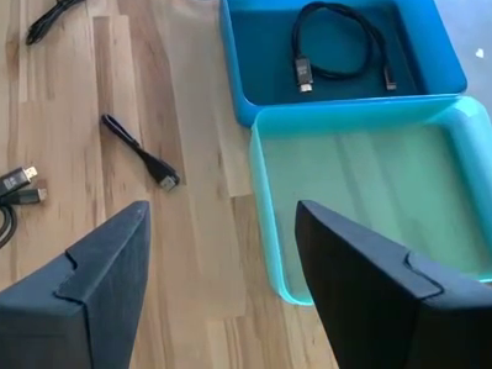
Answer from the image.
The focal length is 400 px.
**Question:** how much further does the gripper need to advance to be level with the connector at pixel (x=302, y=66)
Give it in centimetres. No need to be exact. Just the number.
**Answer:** 39

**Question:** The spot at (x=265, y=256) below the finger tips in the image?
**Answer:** Yes

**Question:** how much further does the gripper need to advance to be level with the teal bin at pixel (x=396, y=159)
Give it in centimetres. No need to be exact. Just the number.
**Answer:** 34

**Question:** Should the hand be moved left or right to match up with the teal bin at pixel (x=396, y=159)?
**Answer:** right

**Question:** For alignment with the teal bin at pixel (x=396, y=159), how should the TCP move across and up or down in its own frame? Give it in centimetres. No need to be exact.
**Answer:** right: 23, then down: 12

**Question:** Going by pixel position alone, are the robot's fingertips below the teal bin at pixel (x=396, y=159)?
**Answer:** Yes

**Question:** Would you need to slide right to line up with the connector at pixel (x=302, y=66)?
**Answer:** Yes

